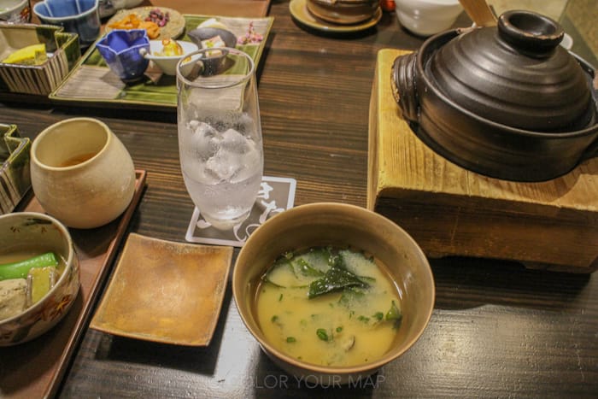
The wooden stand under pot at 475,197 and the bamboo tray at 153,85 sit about 43.3 cm from each other.
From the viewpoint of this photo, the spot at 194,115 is 48.7 cm away.
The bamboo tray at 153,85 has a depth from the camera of 70.3 cm.
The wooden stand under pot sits 46.1 cm from the camera.
